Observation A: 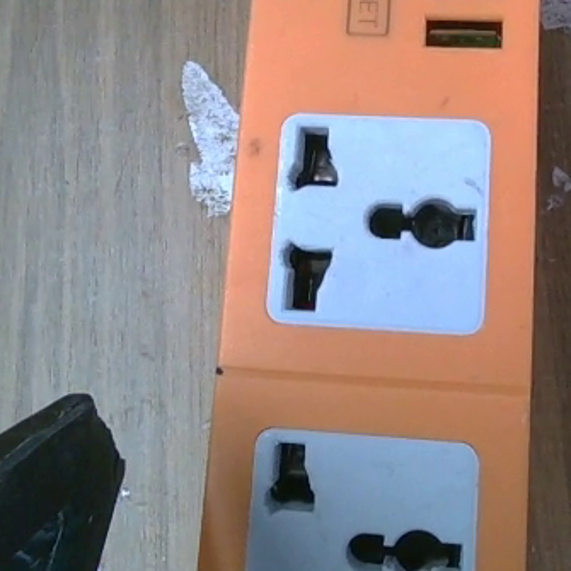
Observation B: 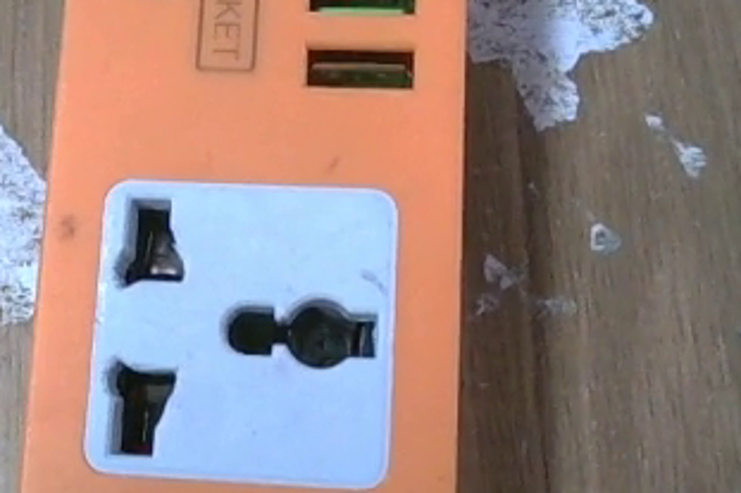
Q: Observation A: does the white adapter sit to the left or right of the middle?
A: right
